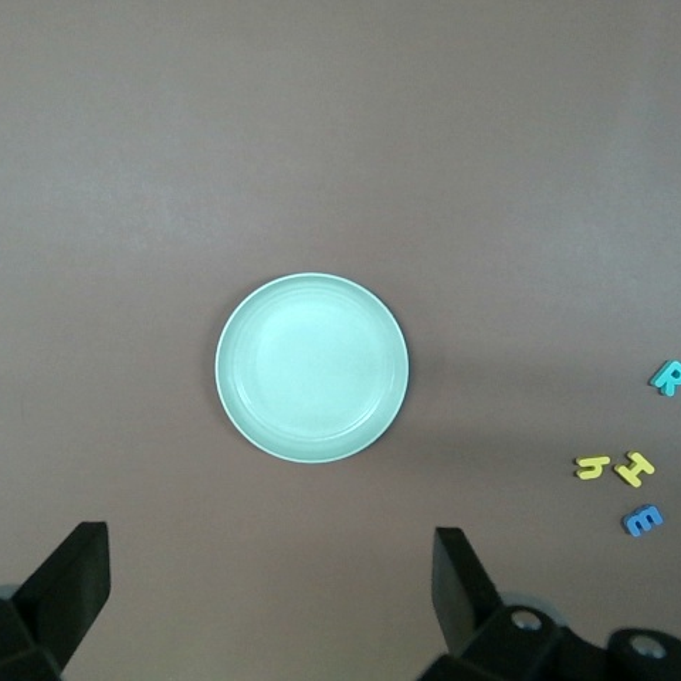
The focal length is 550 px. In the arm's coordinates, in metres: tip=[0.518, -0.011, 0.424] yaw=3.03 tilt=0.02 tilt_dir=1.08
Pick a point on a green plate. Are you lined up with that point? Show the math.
Green plate: at (312, 362)
Spot straight below the gripper: (299, 363)
Offset right in the picture ≈ 0.014 m
Offset up in the picture ≈ 0.001 m
Picture right, in the arm's axes = (cos(yaw), sin(yaw)) = (cos(3.03), sin(3.03)) = (-0.994, 0.111)
Picture up, in the arm's axes = (-sin(yaw), cos(yaw)) = (-0.111, -0.994)
Move = offset right × picture right + offset up × picture up = 0.014 × (-0.994, 0.111) + 0.001 × (-0.111, -0.994) = (-0.014, 0.001) m
Goal = tip + move = (0.518, -0.011) + (-0.014, 0.001) = (0.504, -0.010) m
Length of the move = √((-0.014)² + 0.001²) = 0.014 m
Lined up (within 0.02 m)? 0.014 < 0.02, so yes
